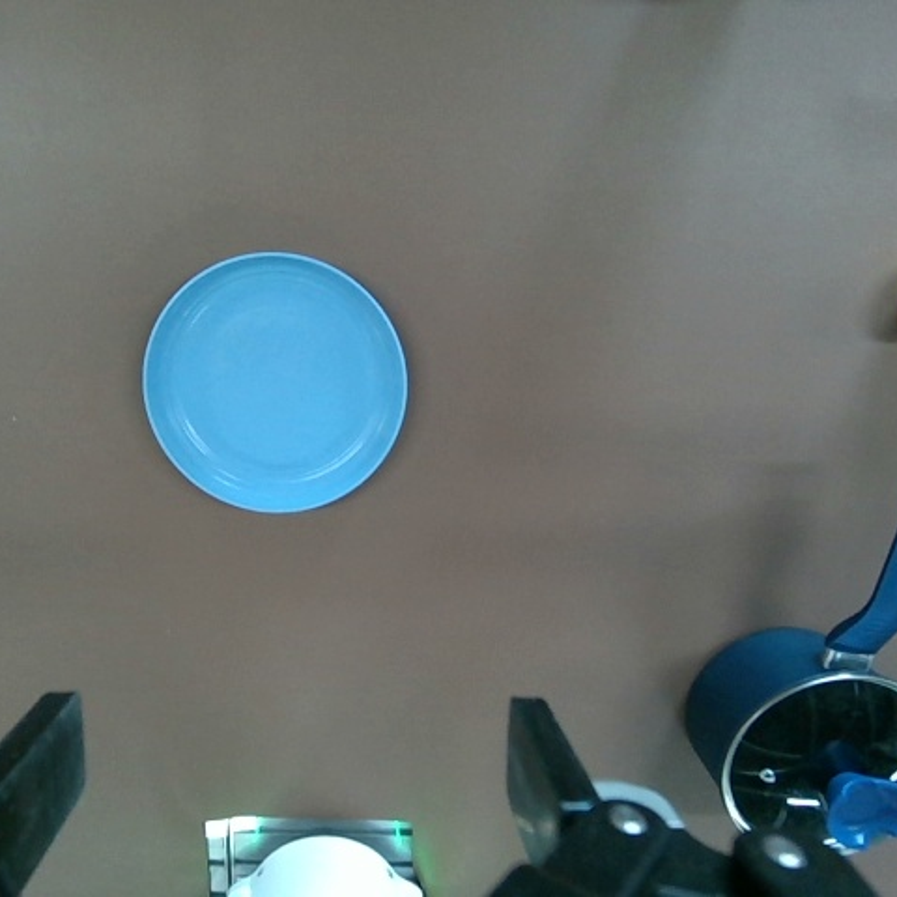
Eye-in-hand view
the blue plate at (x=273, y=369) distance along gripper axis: 413 mm
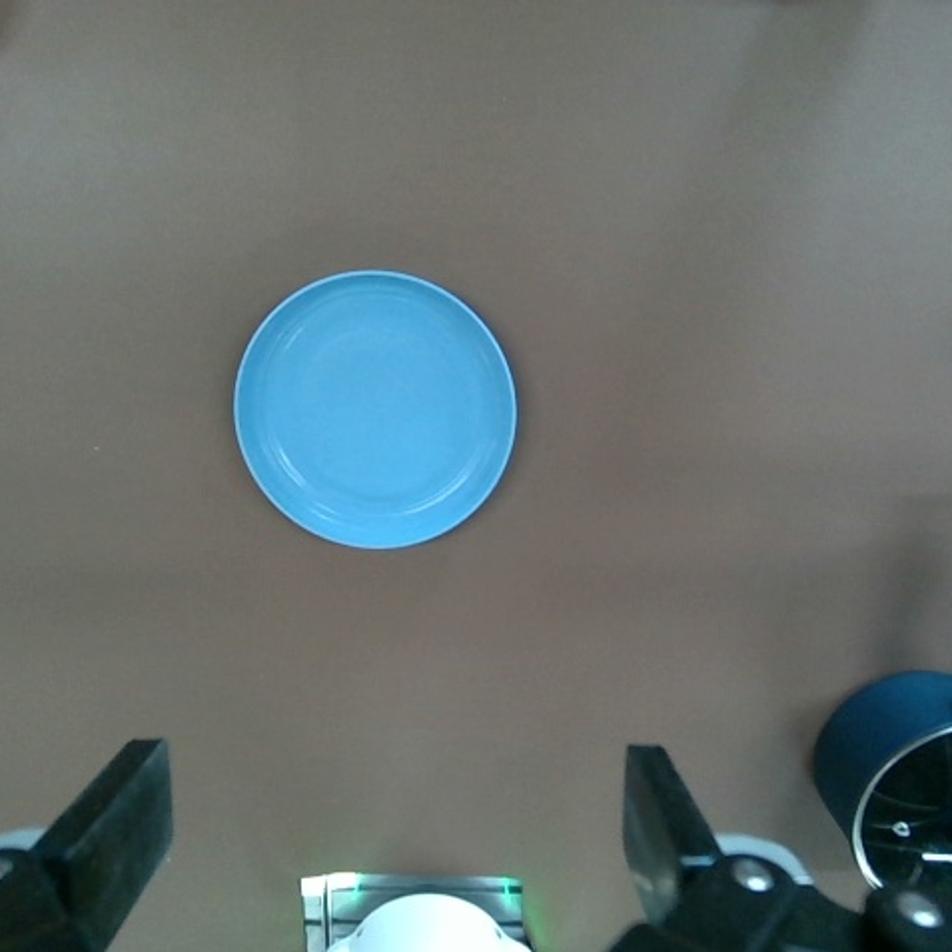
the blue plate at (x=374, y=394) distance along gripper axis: 413 mm
